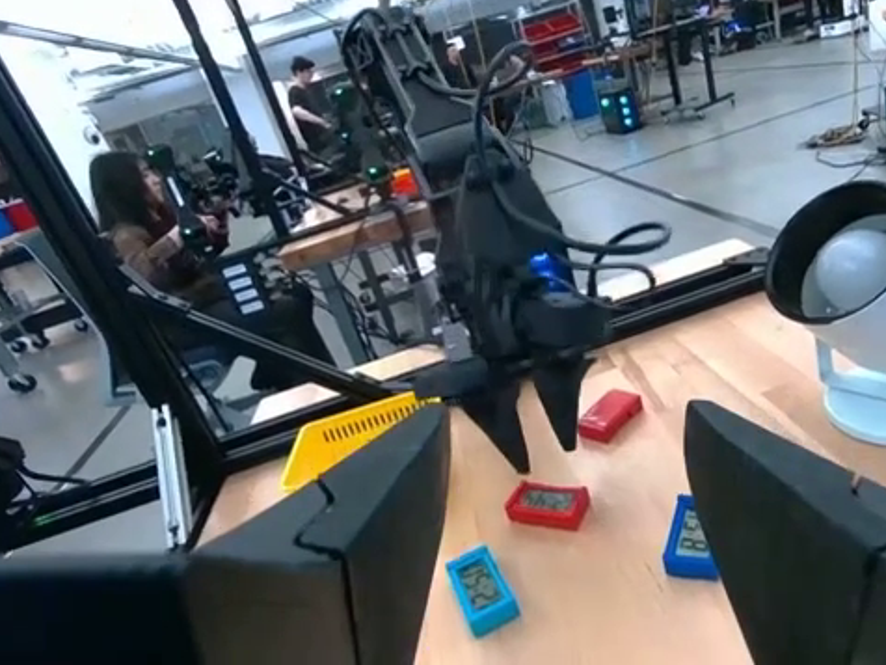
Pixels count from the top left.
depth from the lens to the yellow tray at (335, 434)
The range from the camera to the yellow tray at (335, 434) is 64.1 centimeters.

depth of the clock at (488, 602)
The range from the camera to the clock at (488, 602) is 41.3 centimeters.

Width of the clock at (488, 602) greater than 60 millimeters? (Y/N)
N

